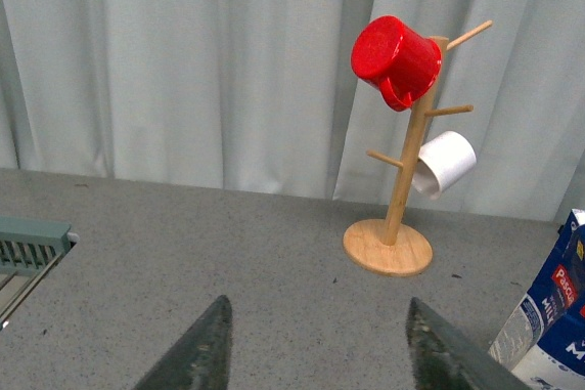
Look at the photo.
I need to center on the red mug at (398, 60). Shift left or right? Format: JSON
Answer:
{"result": "right"}
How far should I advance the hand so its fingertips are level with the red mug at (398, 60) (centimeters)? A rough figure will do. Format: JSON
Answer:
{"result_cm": 36}
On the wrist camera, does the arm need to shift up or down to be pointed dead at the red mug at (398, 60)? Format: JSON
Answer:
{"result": "up"}
